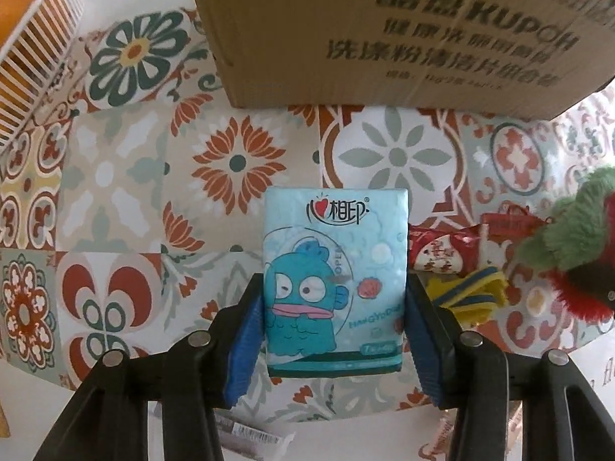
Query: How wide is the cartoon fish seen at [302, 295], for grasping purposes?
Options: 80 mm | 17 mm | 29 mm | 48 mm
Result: 29 mm
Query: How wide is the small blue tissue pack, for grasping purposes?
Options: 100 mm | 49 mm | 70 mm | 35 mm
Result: 49 mm
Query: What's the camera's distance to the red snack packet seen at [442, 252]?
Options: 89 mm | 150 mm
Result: 150 mm
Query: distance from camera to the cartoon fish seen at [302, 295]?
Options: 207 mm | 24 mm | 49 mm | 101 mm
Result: 101 mm
